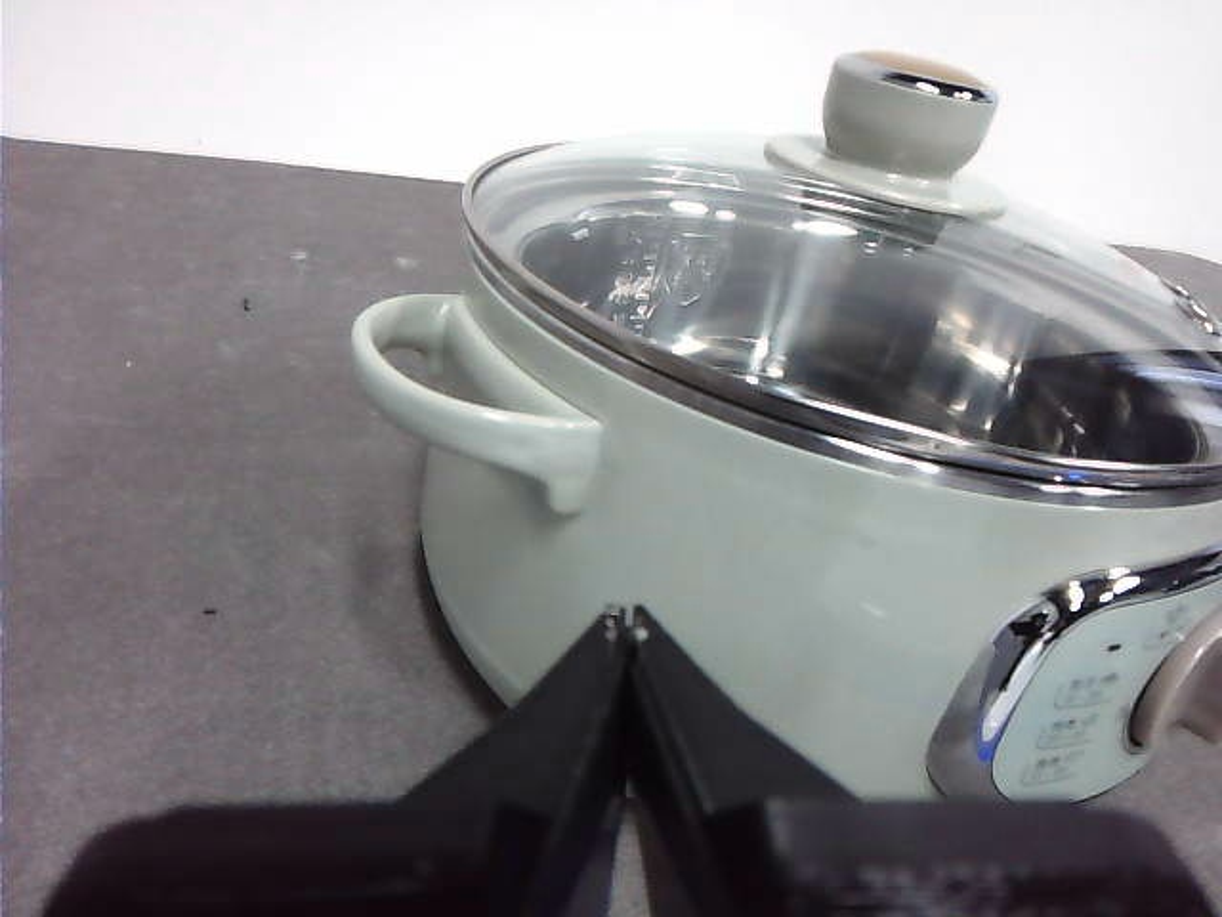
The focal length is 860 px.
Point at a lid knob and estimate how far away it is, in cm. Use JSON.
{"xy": [909, 115], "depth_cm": 23.0}
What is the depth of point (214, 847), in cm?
5.4
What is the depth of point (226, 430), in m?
0.374
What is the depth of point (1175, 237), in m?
1.010
